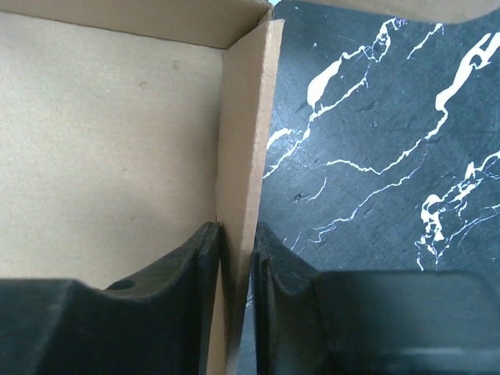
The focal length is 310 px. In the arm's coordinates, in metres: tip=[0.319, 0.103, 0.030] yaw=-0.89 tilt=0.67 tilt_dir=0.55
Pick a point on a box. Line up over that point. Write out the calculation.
Box: at (136, 113)
Going straight down, the gripper lands at: (233, 224)
Error right in the image ≈ -0.044 m
Error up in the image ≈ 0.052 m
Image right, in the arm's axes = (cos(yaw), sin(yaw)) = (cos(-0.89), sin(-0.89)) = (0.629, -0.777)
Image up, in the arm's axes = (-sin(yaw), cos(yaw)) = (0.777, 0.629)
Move = error right × image right + error up × image up = -0.044 × (0.629, -0.777) + 0.052 × (0.777, 0.629) = (0.013, 0.067) m
New position = tip + move = (0.319, 0.103) + (0.013, 0.067) = (0.332, 0.170) m
Distance to move = √(0.013² + 0.067²) = 0.068 m
Already lined up (within 0.02 m)? 0.068 ≥ 0.02, so no
